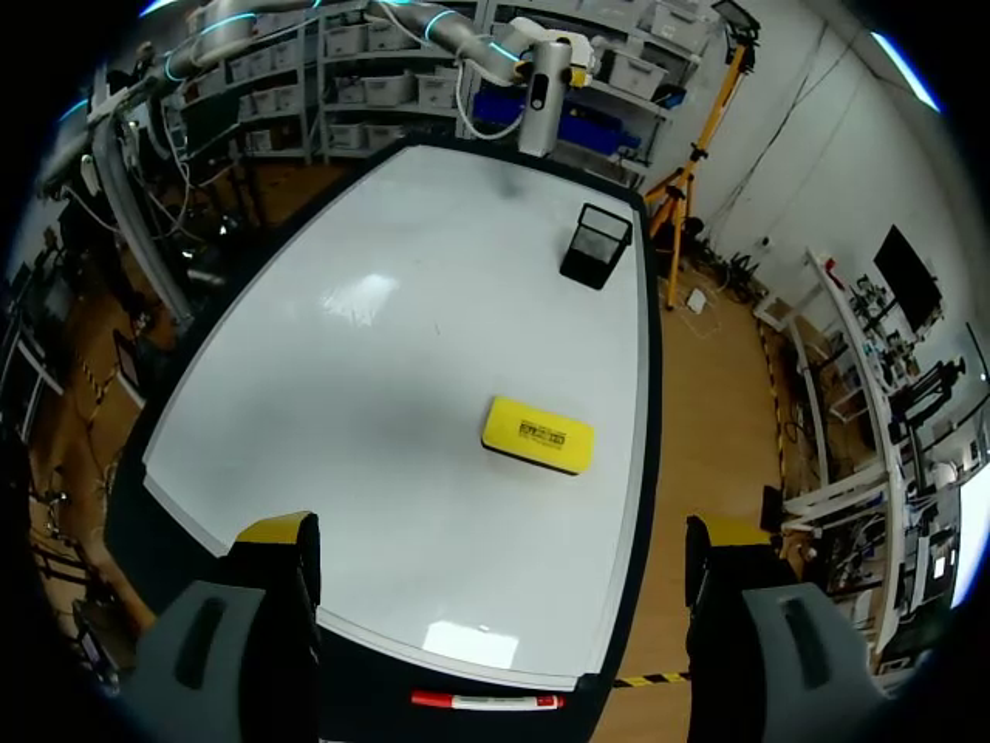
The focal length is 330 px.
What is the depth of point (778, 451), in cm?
136.2
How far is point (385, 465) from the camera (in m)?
0.293
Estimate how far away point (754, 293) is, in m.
2.078
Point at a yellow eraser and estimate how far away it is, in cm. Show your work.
Pixel: (548, 440)
Opposite edges: (488, 420), (591, 454)
Apparent size = √((591 − 488)² + (454 − 420)²) = 108 px
Real size ≈ 10.6 cm
Depth = focal length × real size / apparent size = 330 × 10.6 / 108 = 32.4 cm
